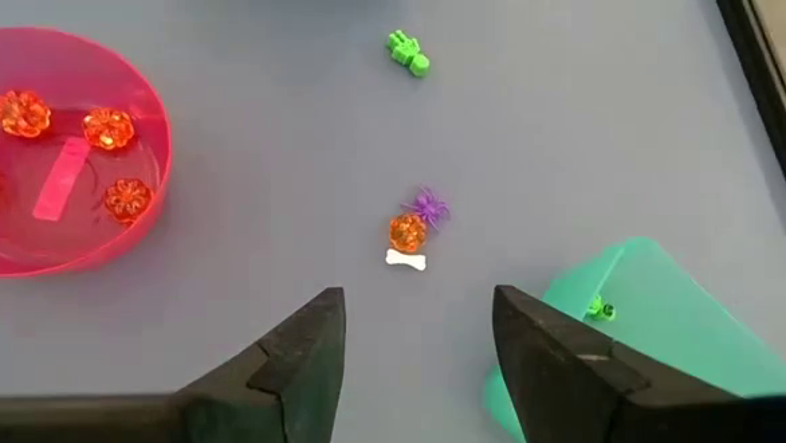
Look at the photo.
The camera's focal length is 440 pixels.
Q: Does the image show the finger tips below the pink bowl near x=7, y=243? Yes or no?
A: Yes.
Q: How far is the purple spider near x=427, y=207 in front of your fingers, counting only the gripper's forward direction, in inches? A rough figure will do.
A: 7 inches more.
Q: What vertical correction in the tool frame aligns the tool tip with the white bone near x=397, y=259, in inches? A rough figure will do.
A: The gripper's vertical error to the white bone near x=397, y=259, expressed in its own frame, is 2 inches down.
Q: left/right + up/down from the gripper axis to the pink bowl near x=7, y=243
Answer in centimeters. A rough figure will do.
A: In the gripper frame, pointing the fingers straight at the pink bowl near x=7, y=243 calls for a shift of 19 centimeters to the left and 2 centimeters down.
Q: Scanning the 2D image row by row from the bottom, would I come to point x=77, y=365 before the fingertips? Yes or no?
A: Yes.
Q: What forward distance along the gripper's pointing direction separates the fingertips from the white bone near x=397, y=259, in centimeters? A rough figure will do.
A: Roughly 15 centimeters.
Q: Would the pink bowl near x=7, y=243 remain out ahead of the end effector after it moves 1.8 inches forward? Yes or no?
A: yes
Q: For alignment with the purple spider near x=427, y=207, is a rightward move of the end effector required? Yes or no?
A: yes
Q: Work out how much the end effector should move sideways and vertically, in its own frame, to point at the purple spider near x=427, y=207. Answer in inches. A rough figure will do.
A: Shift 1 inch to the right and 1 inch down.
